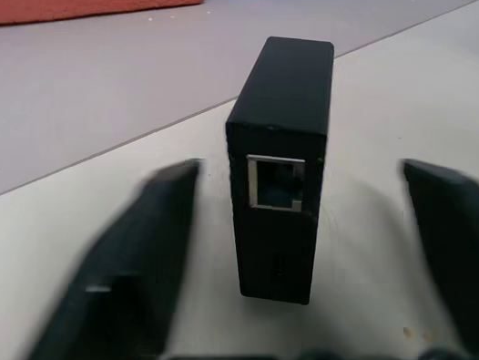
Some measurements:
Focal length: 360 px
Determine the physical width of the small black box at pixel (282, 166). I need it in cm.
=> Roughly 1.9 centimeters
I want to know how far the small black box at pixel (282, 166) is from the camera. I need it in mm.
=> Roughly 74 millimeters
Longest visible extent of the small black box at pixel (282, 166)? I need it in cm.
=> Roughly 7.2 centimeters
